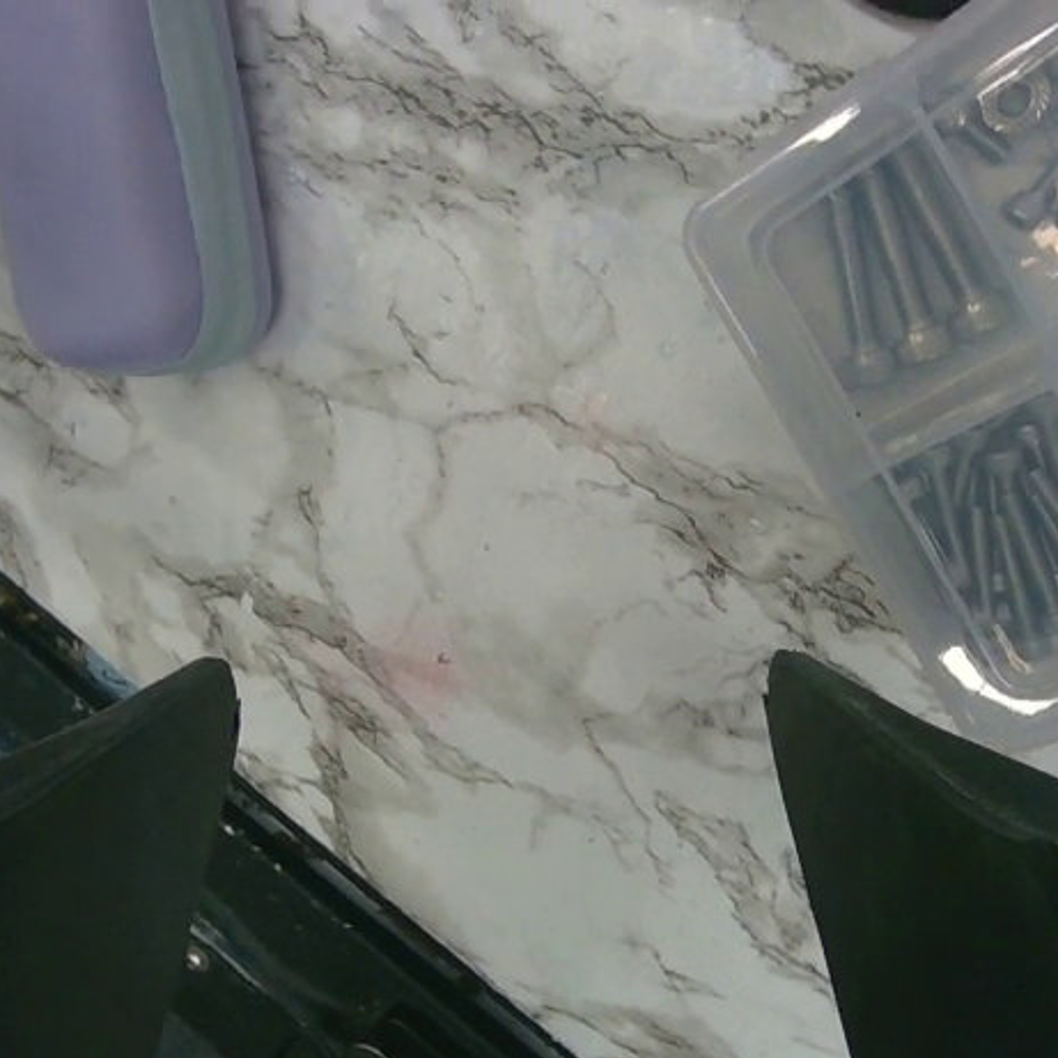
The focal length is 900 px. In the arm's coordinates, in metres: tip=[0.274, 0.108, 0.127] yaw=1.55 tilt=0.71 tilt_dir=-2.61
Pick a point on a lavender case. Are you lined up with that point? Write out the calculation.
Lavender case: at (109, 109)
Spot straight below the gripper: (685, 519)
Gap right in the image ≈ -0.140 m
Gap up in the image ≈ 0.108 m
Image right, in the arm's axes = (cos(yaw), sin(yaw)) = (cos(1.55), sin(1.55)) = (0.021, 1.000)
Image up, in the arm's axes = (-sin(yaw), cos(yaw)) = (-1.000, 0.021)
Move = gap right × image right + gap up × image up = -0.140 × (0.021, 1.000) + 0.108 × (-1.000, 0.021) = (-0.111, -0.138) m
New position = tip + move = (0.274, 0.108) + (-0.111, -0.138) = (0.163, -0.030) m
Distance to move = √((-0.111)² + (-0.138)²) = 0.177 m
Lined up (within 0.02 m)? 0.177 ≥ 0.02, so no
